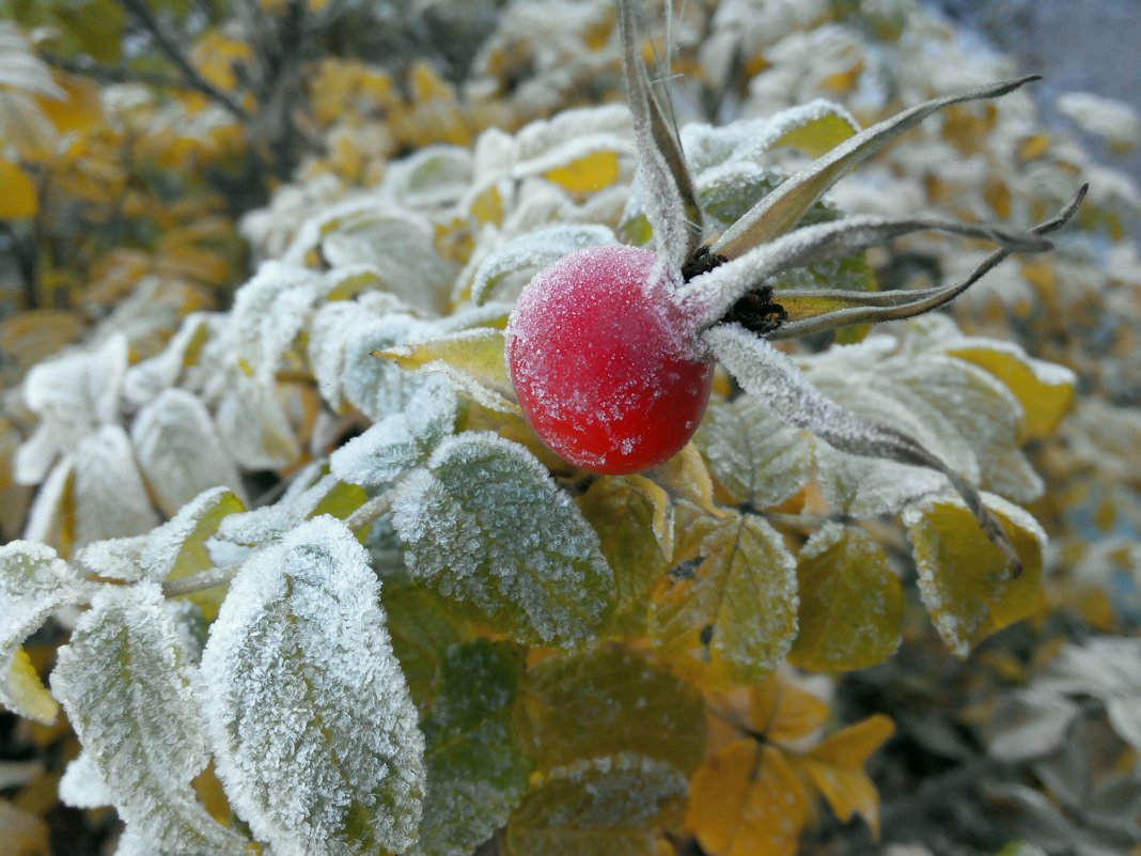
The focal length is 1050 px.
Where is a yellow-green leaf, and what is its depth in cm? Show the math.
Position in the image: (728, 601)
Edge pixels: (705, 681), (751, 516)
Size in the image = sqrt((751 - 705)^2 + (681 - 516)^2) = 171 px
Real size: about 2.3 cm
Distance from the camera = focal length * real size / size in the image = 1050 * 2.3 / 171 = 14.1 cm
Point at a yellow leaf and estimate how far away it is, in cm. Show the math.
Position in the image: (973, 569)
Edge pixels: (949, 499), (996, 631)
Size in the image = sqrt((996 - 949)^2 + (631 - 499)^2) = 140 px
Real size: about 1.9 cm
Distance from the camera = focal length * real size / size in the image = 1050 * 1.9 / 140 = 14.2 cm
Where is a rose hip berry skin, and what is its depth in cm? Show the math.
Position in the image: (606, 362)
Edge pixels: (569, 254), (644, 467)
Size in the image = sqrt((644 - 569)^2 + (467 - 254)^2) = 226 px
Real size: about 2.4 cm
Distance from the camera = focal length * real size / size in the image = 1050 * 2.4 / 226 = 11.2 cm
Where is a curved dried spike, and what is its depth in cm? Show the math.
Position in the image: (824, 247)
Edge pixels: (676, 295), (1040, 236)
Size in the image = sqrt((1040 - 676)^2 + (295 - 236)^2) = 369 px
Real size: about 3.4 cm
Distance from the camera = focal length * real size / size in the image = 1050 * 3.4 / 369 = 9.7 cm
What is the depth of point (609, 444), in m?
0.111
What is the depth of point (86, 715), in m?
0.111
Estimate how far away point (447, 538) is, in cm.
12.2
